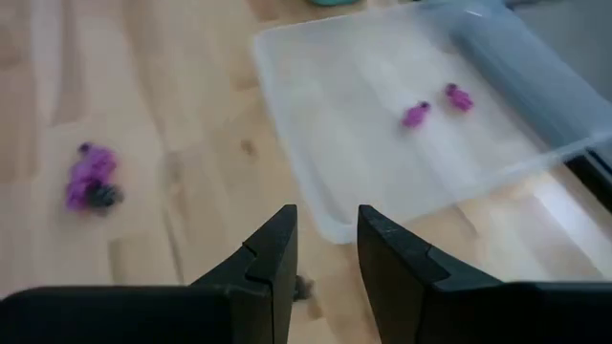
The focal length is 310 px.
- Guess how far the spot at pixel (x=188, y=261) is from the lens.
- 0.231 metres
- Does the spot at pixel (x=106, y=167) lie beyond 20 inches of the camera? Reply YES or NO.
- NO
